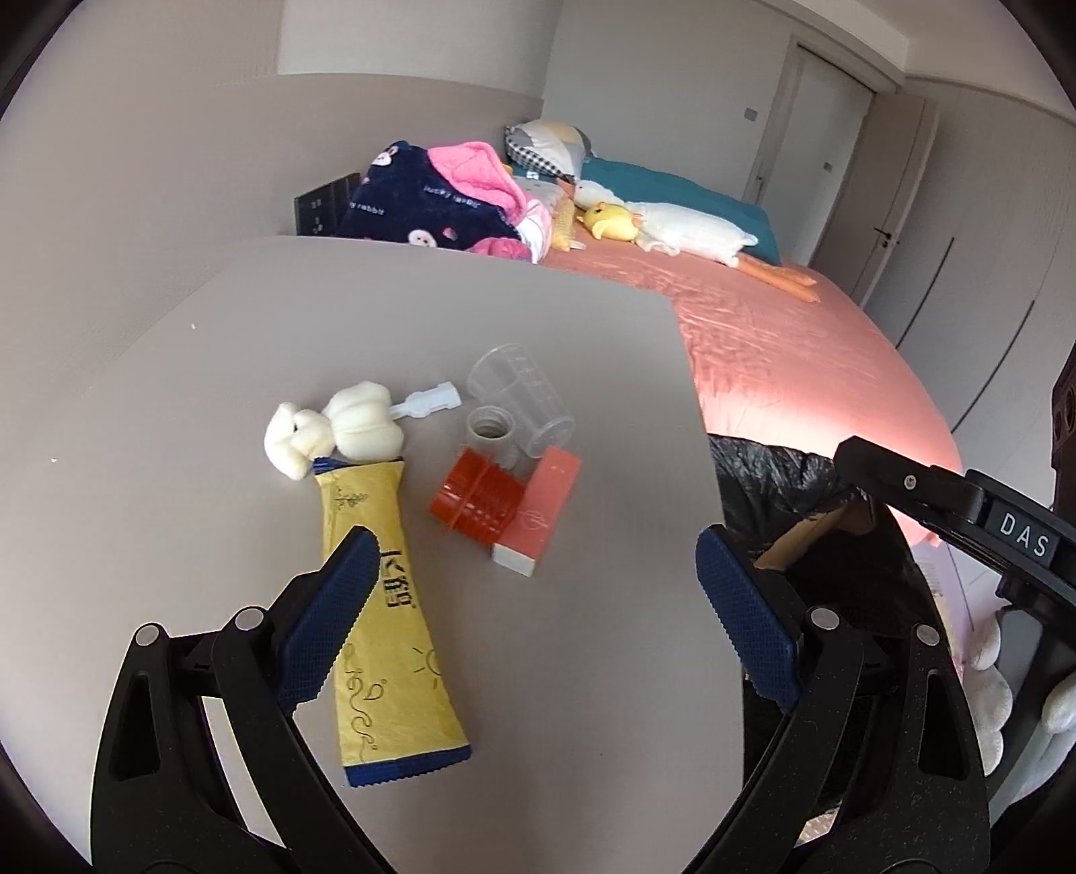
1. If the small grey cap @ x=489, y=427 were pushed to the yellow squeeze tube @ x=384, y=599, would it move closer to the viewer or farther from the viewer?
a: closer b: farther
a
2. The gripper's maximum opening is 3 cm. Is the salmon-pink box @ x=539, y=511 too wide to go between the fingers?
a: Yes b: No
b
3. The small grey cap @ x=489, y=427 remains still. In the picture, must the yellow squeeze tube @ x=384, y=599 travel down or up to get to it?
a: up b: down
a
